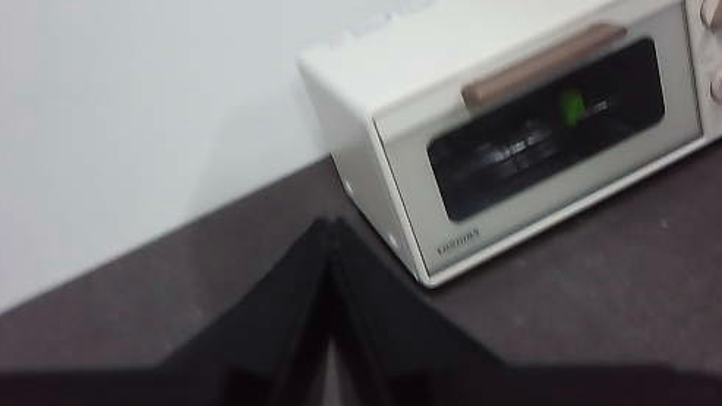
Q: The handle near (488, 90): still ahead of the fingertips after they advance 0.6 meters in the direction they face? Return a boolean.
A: False
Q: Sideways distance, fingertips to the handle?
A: Right: 0.119 meters
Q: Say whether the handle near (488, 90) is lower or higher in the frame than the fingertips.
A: Higher
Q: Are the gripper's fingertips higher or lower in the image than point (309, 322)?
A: Higher
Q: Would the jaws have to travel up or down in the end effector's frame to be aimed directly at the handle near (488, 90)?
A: Down
